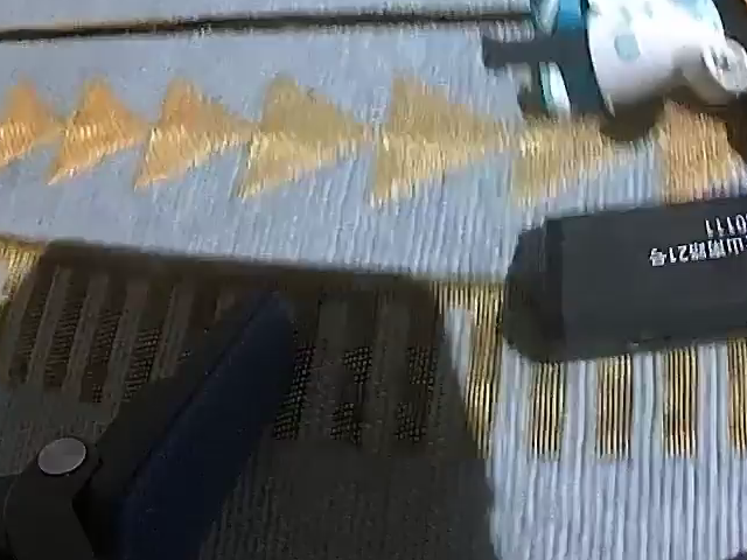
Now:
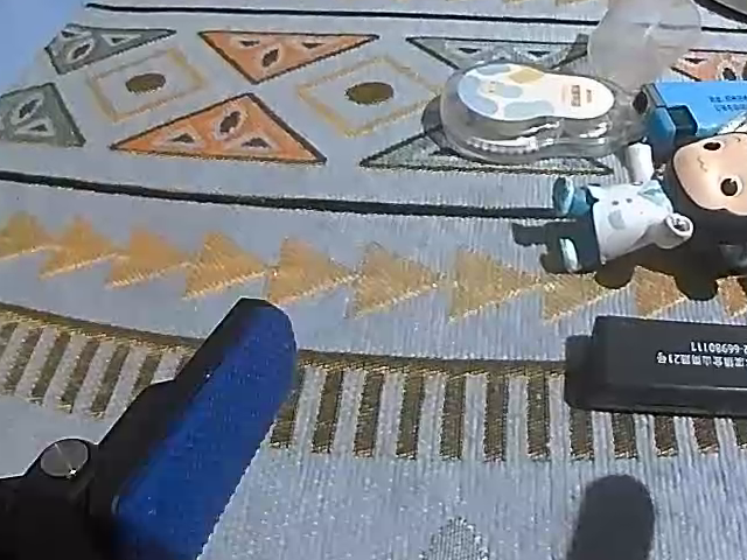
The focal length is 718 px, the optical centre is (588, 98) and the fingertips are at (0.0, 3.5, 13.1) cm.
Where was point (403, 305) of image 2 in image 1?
[308, 177]
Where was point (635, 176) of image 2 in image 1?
out of view
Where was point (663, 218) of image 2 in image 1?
[701, 47]
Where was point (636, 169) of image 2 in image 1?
out of view
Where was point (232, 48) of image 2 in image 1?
out of view
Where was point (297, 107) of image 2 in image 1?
out of view
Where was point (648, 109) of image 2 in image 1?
out of view
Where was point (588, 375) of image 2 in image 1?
[548, 305]
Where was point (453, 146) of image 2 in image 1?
out of view
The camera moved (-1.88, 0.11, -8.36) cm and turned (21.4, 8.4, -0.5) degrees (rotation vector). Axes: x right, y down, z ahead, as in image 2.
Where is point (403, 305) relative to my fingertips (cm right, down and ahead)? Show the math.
Same point in image 1: (308, 177)
Lens distortion: significant, but it mostly cancels in the depth
Corrected for the turn = (308, 177) rotated by (-21.4, -8.4, 0.5) degrees = (129, 491)
Disparity in x = 129 - 403 = -274 px
Pixels from centre = 129 - 588 = -459 px
Depth = (focal length * move right - pixels from centre * move ahead) / disparity = (718 * (-1.88) - (-459) * (-8.36)) / (-274) = (-1349.84 - 3837.24) / (-274) = -5187.08 / (-274) = 18.9 cm
Right of the camera ~ -5.1 cm
Down from the camera ~ 5.8 cm
Offset = (right, down, depth) - fingertips = (-5.1, 5.8, 18.9) - (0.0, 3.5, 13.1) = (-5.1, 2.3, 5.8) cm
Would the fingertips close on that exact spot? no
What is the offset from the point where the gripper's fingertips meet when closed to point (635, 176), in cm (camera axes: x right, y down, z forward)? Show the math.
Same point in image 1: out of view, so can't triangulate
Estimated depth ~ 21.2 cm
Right of the camera = (x - centre x) * depth / focal length = (635 - 588) * 21.2 / 718 = 1.4 cm
Down from the camera = (y - centre y) * depth / focal length = (176 - 98) * 21.2 / 718 = 2.3 cm
Offset = (right, down, depth) - fingertips = (1.4, 2.3, 21.2) - (0.0, 3.5, 13.1) = (1.4, -1.2, 8.1) cm
Would the fingertips close on that exact spot? no
